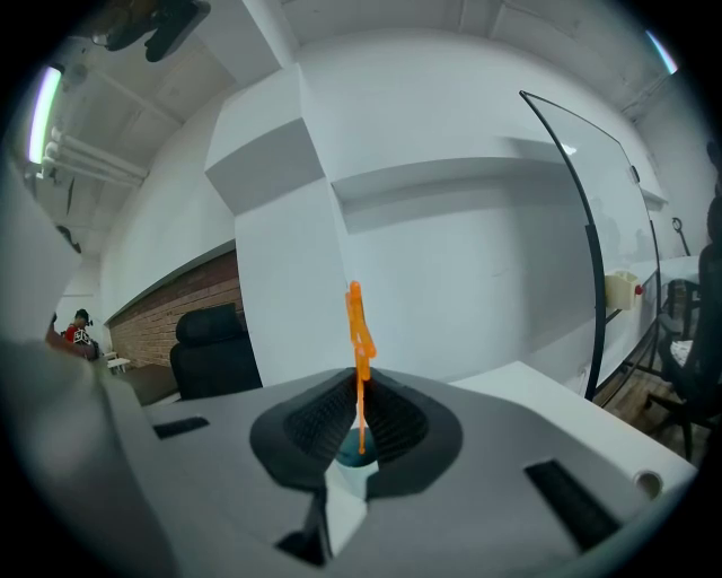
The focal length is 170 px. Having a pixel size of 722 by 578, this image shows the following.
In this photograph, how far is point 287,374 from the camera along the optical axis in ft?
1.719

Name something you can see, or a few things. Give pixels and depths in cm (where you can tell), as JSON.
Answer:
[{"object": "cup", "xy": [355, 456]}, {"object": "stick", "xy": [360, 326], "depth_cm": 10.4}]

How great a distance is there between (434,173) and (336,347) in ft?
2.363

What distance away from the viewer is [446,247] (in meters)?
0.623

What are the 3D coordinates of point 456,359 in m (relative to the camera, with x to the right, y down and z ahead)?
(0.394, 0.301, 0.618)

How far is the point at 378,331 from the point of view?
0.663 metres

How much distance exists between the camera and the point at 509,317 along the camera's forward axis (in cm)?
58.3

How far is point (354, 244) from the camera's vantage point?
2.214 ft

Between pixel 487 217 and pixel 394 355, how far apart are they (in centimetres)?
70.0

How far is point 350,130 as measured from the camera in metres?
0.521

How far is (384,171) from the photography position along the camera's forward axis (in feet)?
1.692

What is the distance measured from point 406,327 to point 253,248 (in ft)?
2.123

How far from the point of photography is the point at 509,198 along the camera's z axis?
571 mm

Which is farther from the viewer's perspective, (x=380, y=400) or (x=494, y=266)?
(x=494, y=266)

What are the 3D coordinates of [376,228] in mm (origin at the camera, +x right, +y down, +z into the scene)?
(61, -233, 662)

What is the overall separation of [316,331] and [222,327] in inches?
18.65

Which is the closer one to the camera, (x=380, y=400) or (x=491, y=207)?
(x=380, y=400)

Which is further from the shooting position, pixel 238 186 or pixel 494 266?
pixel 494 266
